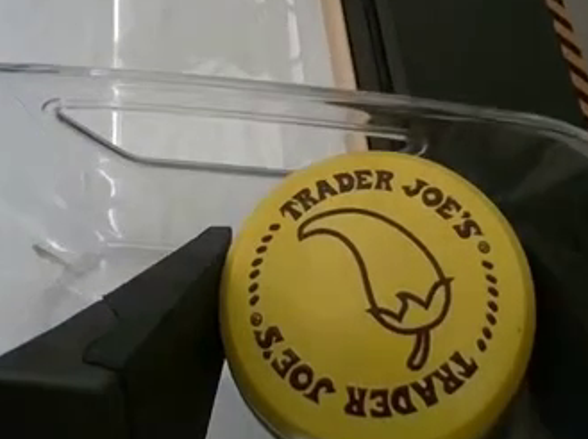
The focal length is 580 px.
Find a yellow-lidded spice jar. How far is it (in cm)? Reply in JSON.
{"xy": [378, 307], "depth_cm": 8.2}
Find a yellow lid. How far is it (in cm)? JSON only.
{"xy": [277, 359], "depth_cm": 8.0}
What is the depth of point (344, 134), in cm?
22.1
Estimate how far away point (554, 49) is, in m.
1.184
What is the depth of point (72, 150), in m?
0.215
